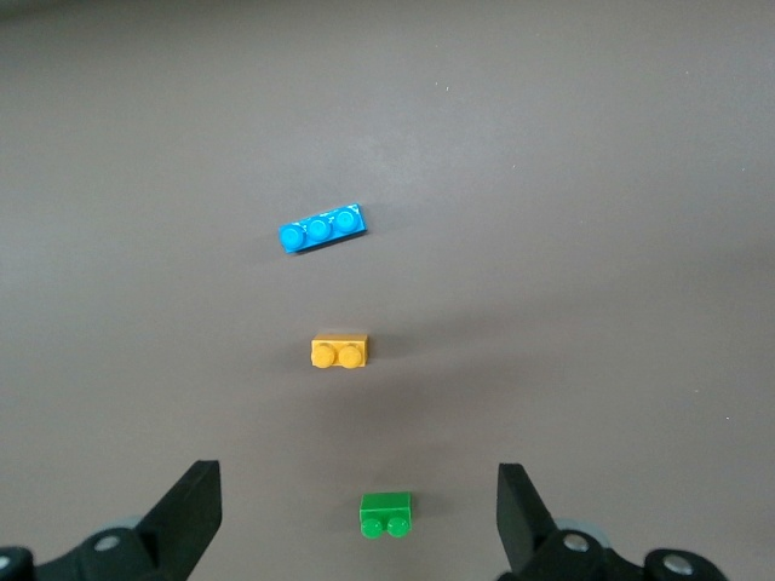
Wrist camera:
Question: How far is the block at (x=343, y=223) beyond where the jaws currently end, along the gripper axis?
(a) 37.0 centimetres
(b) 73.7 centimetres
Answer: (a)

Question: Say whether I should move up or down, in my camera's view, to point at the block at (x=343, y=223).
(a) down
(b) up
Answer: (b)

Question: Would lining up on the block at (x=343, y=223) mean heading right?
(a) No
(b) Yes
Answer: (a)

